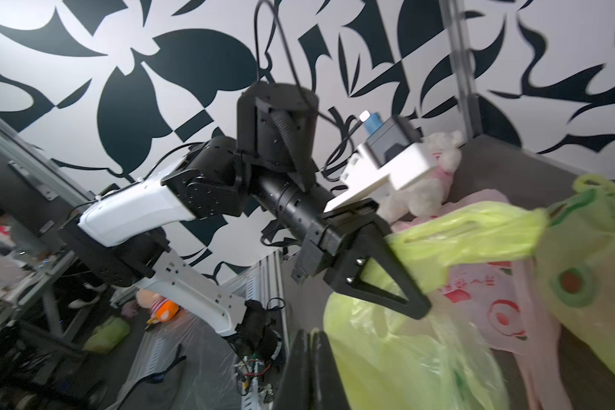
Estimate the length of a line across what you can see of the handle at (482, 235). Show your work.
Physical size ≈ 9.2 cm
Endpoints: (404, 265), (544, 213)
Size in the image = √((544 − 404)² + (265 − 213)²) = 149 px
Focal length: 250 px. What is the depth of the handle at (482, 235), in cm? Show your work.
Distance = focal length × physical size ÷ size in the image = 250 × 9.2 ÷ 149 = 15.4 cm
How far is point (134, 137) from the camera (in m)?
0.60
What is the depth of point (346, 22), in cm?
59.1
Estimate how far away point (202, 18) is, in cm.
53.0
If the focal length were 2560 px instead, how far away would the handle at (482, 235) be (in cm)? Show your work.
Distance = focal length × physical size ÷ size in the image = 2560 × 9.2 ÷ 149 = 158.1 cm
